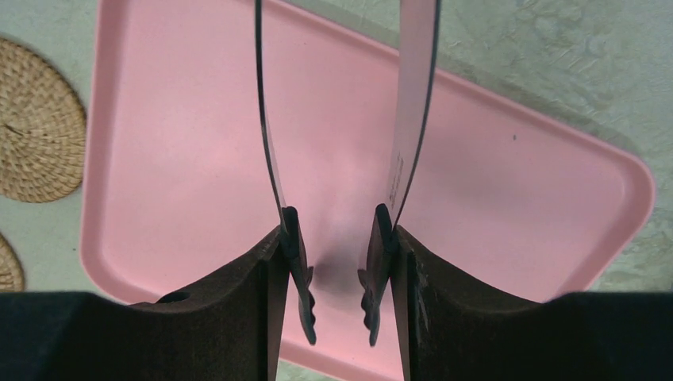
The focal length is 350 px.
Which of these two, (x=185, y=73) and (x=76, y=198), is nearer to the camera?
(x=185, y=73)

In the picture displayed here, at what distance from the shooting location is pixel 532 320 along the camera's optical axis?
0.041m

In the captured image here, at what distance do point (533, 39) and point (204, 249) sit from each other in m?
0.228

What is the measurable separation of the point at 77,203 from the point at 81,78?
0.275 ft

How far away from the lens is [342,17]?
0.170 meters

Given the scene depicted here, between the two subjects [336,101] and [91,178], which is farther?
[91,178]

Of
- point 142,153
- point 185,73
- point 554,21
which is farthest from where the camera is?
point 142,153

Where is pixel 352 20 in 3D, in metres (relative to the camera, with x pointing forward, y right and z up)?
(0.170, 0.005, 0.088)

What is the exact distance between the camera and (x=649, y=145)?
0.183m

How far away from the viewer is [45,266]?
25.2 cm

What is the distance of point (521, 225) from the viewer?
205 mm

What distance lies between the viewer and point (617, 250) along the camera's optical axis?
196mm

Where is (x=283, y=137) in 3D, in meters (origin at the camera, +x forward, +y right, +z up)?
(0.196, -0.034, 0.033)

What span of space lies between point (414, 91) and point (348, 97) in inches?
1.44

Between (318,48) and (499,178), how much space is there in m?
0.122

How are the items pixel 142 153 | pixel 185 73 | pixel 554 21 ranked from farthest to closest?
pixel 142 153
pixel 185 73
pixel 554 21

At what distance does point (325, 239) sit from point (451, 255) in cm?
8.0

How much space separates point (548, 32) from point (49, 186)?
0.987ft

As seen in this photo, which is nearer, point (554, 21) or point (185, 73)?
point (554, 21)

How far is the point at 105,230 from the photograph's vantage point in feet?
0.764

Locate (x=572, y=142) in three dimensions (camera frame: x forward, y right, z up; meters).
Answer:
(0.183, 0.123, 0.029)

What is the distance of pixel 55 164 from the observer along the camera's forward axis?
0.210m

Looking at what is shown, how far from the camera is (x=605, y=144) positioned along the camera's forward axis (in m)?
0.174
